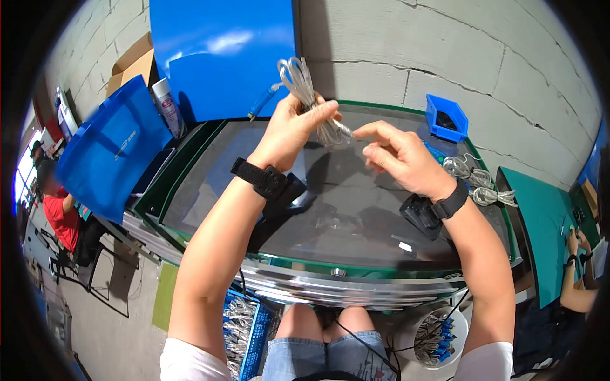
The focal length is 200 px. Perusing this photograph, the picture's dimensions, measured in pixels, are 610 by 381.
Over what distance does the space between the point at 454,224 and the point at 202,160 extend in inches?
19.57

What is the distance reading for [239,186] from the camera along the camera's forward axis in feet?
0.702

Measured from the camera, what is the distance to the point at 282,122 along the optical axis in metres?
0.211

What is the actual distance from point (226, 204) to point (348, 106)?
1.469ft

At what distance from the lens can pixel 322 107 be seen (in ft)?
0.708

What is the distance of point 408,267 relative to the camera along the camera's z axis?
9.17 inches

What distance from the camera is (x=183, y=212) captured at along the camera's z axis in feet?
0.984

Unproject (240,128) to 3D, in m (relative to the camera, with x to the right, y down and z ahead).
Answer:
(-0.203, -0.171, 0.479)

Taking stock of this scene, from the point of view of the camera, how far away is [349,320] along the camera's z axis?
49.1cm

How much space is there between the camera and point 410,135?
208mm

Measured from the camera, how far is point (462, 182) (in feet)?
0.663

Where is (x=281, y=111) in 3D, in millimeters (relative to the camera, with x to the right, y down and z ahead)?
(-41, -96, 217)

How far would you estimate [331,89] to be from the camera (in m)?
0.528

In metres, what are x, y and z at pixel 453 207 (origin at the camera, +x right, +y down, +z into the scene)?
(0.168, 0.018, 0.195)

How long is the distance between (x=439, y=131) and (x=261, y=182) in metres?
0.443

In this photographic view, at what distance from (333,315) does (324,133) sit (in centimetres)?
79.9

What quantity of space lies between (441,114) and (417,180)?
15.23 inches
